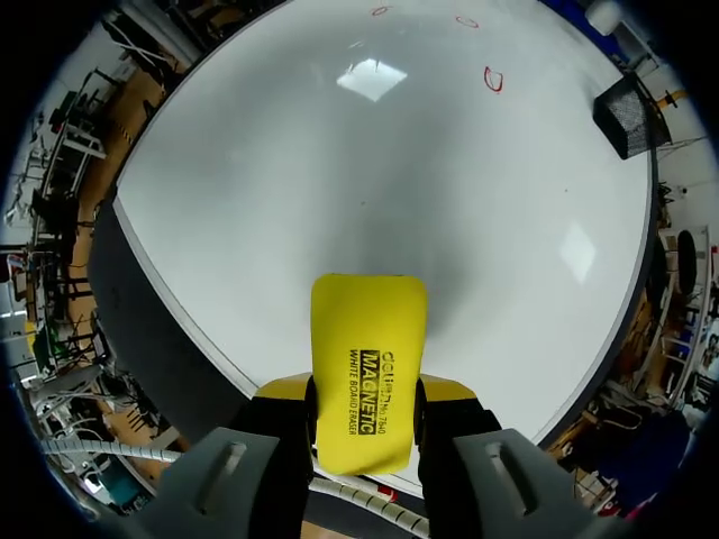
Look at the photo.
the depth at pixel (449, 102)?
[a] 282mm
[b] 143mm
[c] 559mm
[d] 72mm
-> b
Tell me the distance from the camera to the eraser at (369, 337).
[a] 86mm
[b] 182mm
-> a
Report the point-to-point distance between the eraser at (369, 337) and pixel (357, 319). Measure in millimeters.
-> 8mm
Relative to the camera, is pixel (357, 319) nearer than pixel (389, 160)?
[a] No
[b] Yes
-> b
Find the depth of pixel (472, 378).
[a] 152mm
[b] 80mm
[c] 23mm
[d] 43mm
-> a
